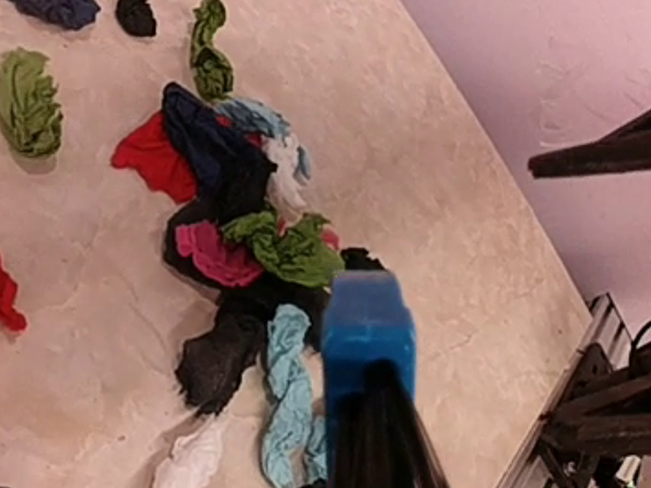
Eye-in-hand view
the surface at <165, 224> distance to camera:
13.7 inches.
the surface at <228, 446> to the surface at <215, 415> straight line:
0.8 inches.
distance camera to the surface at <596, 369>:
24.2 inches.
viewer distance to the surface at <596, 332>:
26.2 inches.
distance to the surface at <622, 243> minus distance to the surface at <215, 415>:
15.8 inches.
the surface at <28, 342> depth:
10.5 inches.
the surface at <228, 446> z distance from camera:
12.3 inches.
